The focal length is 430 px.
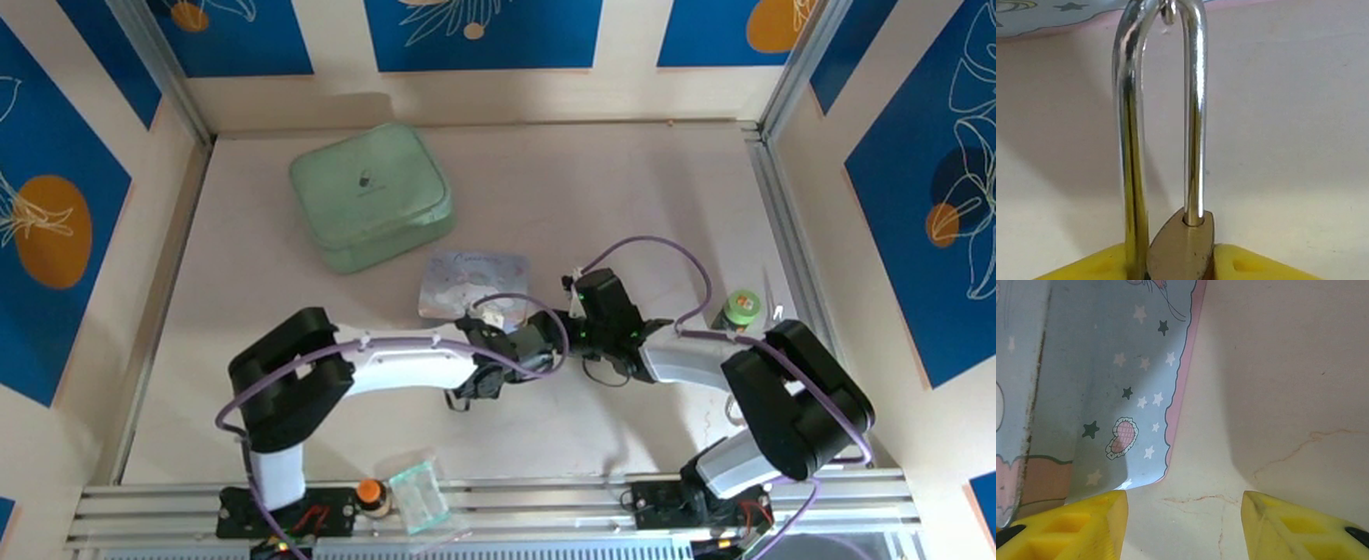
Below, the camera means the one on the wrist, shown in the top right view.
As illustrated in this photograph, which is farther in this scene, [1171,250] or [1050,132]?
[1050,132]

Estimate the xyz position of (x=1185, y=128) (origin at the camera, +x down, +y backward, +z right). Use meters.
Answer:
(-0.002, -0.094, 0.001)

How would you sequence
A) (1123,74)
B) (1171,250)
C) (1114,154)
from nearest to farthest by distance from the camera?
1. (1123,74)
2. (1171,250)
3. (1114,154)

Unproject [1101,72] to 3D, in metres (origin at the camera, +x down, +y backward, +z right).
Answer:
(-0.018, -0.113, -0.022)

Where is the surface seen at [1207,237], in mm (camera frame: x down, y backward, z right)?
(21, -93, 5)

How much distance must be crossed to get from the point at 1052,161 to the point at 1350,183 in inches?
3.07

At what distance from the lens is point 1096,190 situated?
0.384ft

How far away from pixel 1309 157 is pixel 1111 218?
0.054 m

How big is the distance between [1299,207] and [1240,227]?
0.015 m

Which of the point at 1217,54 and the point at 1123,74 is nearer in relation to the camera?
the point at 1123,74

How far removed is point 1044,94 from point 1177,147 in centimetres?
4.2

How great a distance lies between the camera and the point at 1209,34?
0.342ft

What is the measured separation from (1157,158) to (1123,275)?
0.127 ft

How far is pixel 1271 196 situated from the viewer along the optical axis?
0.105 metres

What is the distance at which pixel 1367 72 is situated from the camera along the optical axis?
0.096 meters

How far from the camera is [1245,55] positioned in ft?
0.337

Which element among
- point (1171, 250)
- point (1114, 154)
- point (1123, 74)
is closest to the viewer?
point (1123, 74)

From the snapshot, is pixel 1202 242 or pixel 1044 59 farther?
pixel 1044 59

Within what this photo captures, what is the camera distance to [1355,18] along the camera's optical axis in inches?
3.75

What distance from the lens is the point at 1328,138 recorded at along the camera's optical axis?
0.100 meters

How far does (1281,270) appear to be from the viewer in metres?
0.080

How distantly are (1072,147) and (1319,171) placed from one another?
0.065 metres

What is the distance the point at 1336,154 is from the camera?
100 millimetres
